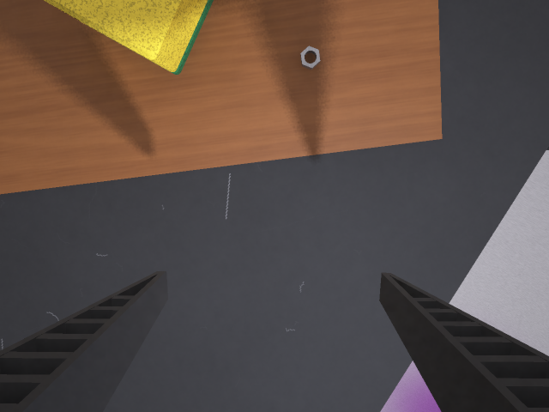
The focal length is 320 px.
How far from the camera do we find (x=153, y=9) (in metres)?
0.141

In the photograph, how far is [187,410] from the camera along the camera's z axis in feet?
0.736

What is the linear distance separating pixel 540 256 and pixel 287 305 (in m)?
1.034

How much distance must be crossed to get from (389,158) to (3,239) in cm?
24.2

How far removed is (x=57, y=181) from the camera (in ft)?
0.642

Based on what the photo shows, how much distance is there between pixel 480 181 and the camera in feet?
0.612

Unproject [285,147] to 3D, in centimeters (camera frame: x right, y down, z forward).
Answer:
(0.6, -3.4, 18.6)

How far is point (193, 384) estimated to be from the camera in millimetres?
220

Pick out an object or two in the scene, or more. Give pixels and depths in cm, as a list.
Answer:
- nut (312,51): 17.3 cm

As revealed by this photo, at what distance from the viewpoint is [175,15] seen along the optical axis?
143 millimetres

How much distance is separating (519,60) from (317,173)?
0.122m

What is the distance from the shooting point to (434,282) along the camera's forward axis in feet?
0.654

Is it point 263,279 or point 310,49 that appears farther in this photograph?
point 263,279

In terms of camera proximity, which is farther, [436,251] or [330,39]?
[436,251]

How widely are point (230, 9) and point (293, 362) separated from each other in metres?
0.215

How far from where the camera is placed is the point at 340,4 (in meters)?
0.171

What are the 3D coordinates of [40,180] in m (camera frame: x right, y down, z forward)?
(-0.141, -0.015, 0.196)
